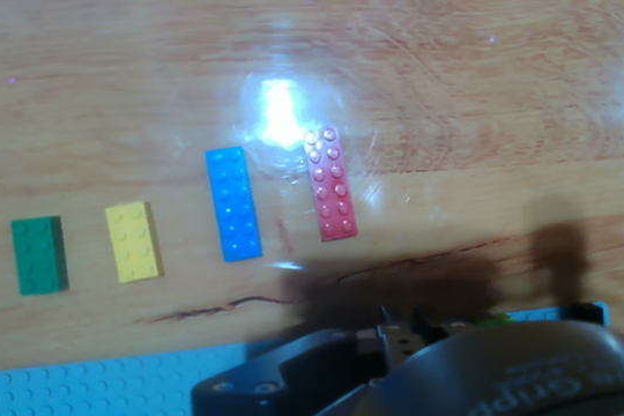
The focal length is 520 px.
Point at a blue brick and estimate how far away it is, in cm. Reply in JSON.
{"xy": [229, 184], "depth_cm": 22.3}
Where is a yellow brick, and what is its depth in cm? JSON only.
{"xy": [128, 224], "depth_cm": 22.1}
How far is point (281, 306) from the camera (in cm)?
23.5
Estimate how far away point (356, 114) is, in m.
0.234
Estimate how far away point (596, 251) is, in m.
0.241
